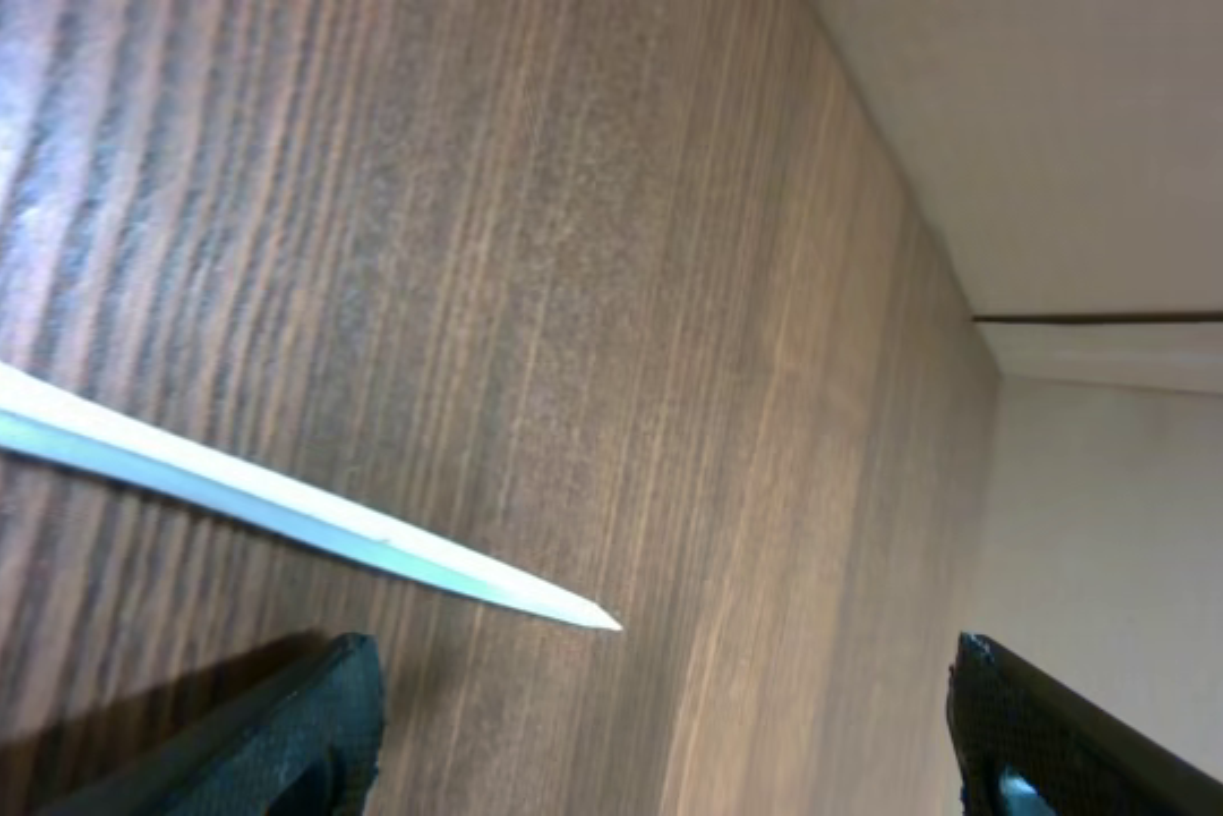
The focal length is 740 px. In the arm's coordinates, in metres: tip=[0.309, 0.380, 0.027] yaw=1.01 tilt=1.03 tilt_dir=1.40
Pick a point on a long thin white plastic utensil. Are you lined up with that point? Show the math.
Long thin white plastic utensil: at (5, 409)
Spot straight below the gripper: (450, 601)
Gap right in the image ≈ -0.053 m
Gap up in the image ≈ 0.037 m
Image right, in the arm's axes = (cos(yaw), sin(yaw)) = (cos(1.01), sin(1.01)) = (0.532, 0.847)
Image up, in the arm's axes = (-sin(yaw), cos(yaw)) = (-0.847, 0.532)
Move = gap right * image right + gap up * image up = -0.053 * (0.532, 0.847) + 0.037 * (-0.847, 0.532) = (-0.060, -0.025) m
New position = tip + move = (0.309, 0.380) + (-0.060, -0.025) = (0.249, 0.355) m
Length of the move = sqrt((-0.060)^2 + (-0.025)^2) = 0.065 m
Lined up (within 0.02 m)? 0.065 >= 0.02, so no
